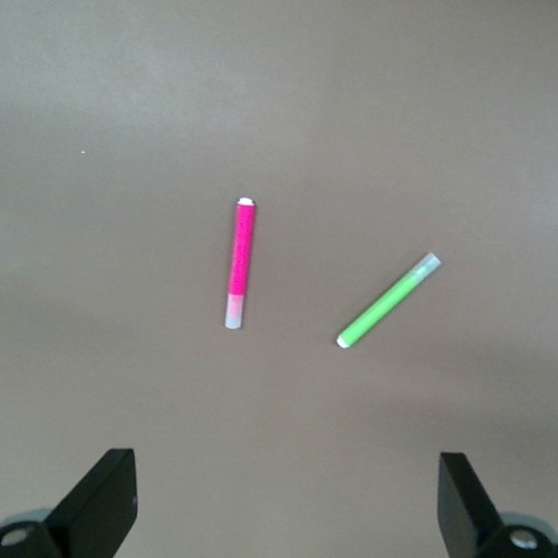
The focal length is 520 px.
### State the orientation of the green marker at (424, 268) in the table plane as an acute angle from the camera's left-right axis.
Approx. 45 deg.

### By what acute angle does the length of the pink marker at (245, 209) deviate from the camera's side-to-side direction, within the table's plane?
Approx. 83 deg.

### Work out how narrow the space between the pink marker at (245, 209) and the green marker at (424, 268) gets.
Approx. 10 cm.

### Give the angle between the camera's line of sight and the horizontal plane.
Approx. 79 deg.

